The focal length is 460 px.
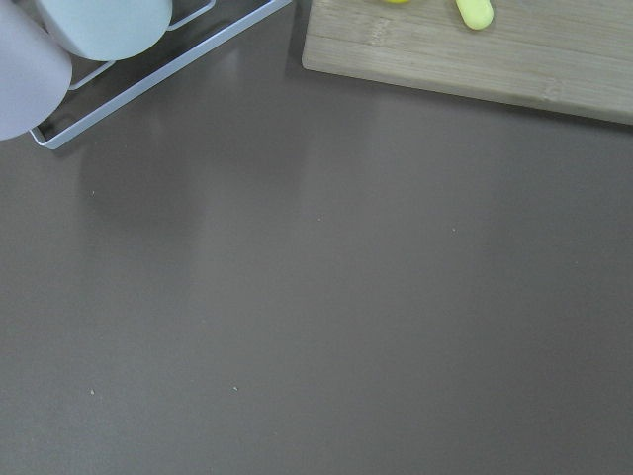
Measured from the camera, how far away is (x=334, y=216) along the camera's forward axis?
352 mm

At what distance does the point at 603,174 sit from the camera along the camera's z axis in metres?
0.350

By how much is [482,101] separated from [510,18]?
0.206 ft

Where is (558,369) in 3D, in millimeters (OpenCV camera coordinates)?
(182, 97, 346)

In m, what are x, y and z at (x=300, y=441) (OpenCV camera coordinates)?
(-0.013, 0.152, 0.348)

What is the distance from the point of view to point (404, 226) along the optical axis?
0.351 m

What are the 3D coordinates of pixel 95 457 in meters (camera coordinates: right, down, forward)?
(-0.169, 0.166, 0.350)

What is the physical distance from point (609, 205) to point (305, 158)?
235 millimetres

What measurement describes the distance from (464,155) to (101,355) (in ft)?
1.040

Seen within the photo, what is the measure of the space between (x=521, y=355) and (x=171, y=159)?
306 millimetres

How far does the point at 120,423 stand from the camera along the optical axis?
0.350m

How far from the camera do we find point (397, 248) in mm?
351

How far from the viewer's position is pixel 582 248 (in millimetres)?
348

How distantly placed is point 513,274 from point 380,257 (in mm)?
102

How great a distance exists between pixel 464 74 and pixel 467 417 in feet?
0.840

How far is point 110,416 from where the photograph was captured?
351 mm

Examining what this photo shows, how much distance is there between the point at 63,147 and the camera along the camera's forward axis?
0.358 meters

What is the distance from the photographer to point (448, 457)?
1.133 feet
